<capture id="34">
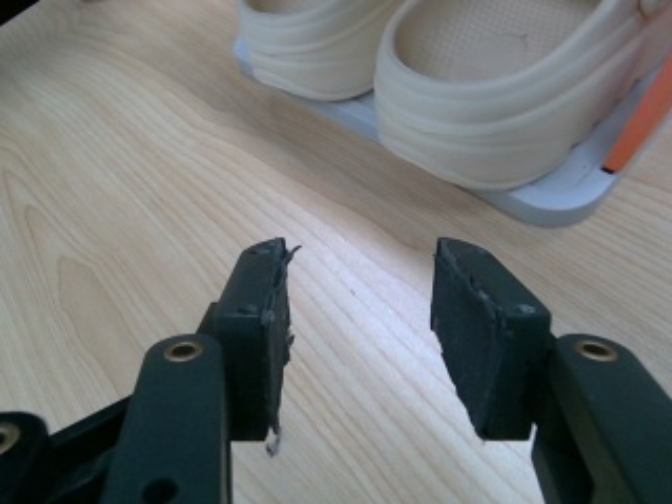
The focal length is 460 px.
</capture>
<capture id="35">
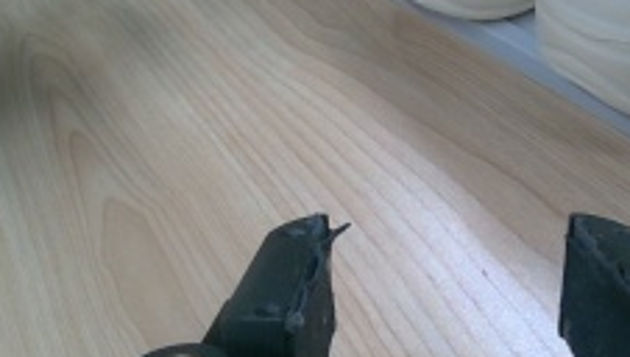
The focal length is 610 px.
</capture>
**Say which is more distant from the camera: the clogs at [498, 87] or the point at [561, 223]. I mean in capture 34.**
The point at [561, 223].

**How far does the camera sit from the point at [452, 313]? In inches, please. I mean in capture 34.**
3.7 inches.

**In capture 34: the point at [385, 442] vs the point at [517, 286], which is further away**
The point at [385, 442].

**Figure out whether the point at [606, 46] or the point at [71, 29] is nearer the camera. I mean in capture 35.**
The point at [606, 46].

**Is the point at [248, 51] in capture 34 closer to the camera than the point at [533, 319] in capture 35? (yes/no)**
No.

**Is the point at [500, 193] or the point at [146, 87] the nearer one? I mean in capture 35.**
The point at [500, 193].

